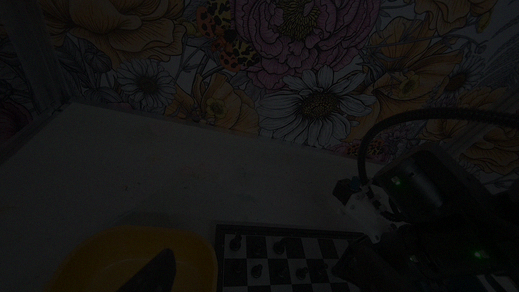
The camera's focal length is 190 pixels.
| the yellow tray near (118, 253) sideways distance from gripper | 19.6 centimeters left |
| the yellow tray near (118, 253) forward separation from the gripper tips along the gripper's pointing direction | 11.3 centimeters |
